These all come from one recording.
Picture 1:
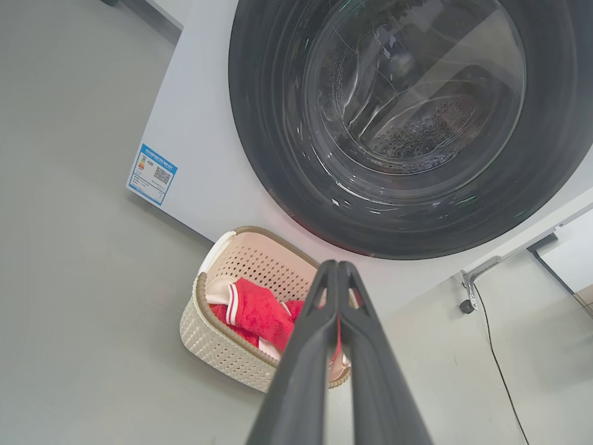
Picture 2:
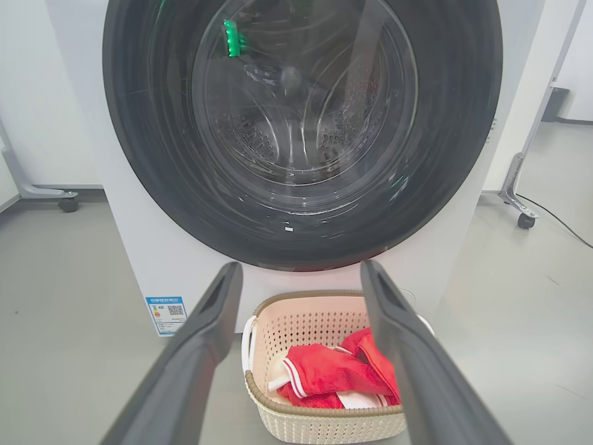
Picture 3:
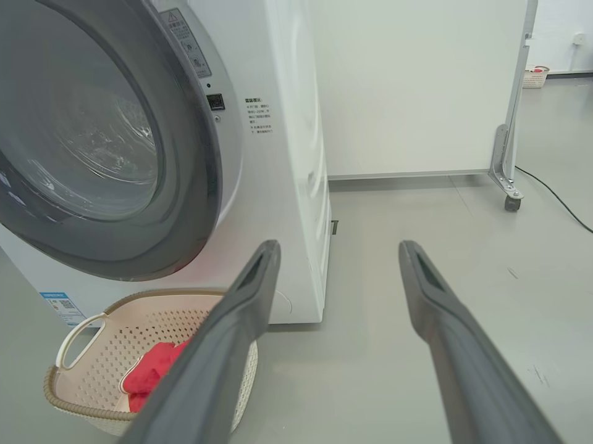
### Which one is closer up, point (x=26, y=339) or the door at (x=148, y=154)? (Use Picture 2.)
the door at (x=148, y=154)

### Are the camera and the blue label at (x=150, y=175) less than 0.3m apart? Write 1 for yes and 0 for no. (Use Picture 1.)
0

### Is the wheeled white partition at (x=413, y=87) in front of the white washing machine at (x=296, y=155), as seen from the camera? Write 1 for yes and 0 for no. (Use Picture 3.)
0

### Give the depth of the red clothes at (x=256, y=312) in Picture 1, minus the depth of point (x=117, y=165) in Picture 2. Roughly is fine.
0.06m

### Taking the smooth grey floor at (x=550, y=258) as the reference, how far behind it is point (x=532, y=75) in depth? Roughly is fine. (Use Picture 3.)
1.48m

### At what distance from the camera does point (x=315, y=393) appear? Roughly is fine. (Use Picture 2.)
0.43m

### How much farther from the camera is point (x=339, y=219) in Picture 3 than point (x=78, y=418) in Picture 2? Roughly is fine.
0.48m

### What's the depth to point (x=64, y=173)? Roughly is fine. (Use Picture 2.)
0.94m

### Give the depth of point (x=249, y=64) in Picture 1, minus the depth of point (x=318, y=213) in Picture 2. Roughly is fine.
-0.09m

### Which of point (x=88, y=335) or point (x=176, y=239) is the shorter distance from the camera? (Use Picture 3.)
point (x=176, y=239)

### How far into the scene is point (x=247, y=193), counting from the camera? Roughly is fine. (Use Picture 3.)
0.44m

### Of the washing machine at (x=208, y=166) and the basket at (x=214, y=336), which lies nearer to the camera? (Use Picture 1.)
the basket

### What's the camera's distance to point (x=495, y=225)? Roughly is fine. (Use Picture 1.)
0.39m

